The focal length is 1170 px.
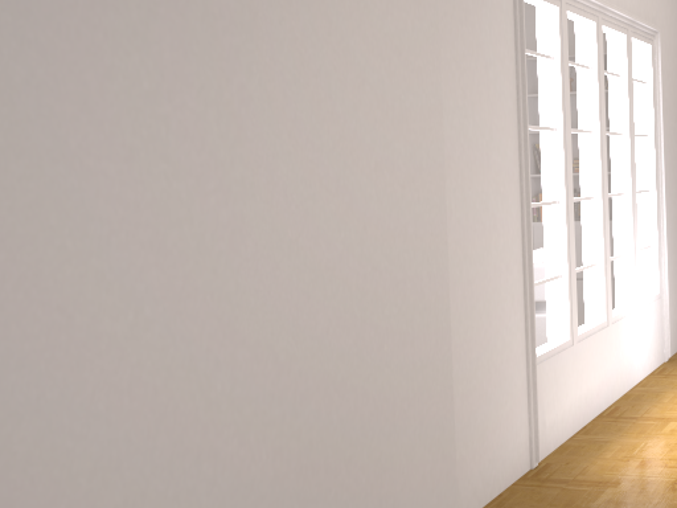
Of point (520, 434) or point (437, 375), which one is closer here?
point (437, 375)

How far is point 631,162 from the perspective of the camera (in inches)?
309

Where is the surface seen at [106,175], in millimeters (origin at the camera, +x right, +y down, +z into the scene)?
(-504, -173, 2614)

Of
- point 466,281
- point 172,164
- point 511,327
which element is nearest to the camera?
point 172,164

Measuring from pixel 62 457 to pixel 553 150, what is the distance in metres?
4.37

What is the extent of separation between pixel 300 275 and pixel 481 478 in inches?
84.9

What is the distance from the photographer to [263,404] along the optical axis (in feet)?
10.5

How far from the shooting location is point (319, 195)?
11.4 feet

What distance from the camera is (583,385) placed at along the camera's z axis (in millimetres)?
6678

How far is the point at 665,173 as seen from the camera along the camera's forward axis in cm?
884

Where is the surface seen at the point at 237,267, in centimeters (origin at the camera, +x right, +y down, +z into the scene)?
(-26, 4, 308)

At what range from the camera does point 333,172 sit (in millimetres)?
3563

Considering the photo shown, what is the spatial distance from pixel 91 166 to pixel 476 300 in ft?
9.33

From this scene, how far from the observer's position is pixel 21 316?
238cm

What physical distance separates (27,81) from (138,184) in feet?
1.32

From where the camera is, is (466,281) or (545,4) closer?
(466,281)

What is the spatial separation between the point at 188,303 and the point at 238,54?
0.68 m

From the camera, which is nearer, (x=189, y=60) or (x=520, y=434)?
(x=189, y=60)

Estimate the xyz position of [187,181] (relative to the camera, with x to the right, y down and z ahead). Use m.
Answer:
(-0.36, -0.18, 2.88)

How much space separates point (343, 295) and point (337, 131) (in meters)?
0.50

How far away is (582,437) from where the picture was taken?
6.41 meters

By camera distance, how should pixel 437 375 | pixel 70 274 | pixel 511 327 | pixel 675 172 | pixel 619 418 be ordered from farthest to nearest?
pixel 675 172 > pixel 619 418 > pixel 511 327 > pixel 437 375 > pixel 70 274

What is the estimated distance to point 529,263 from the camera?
5.74m
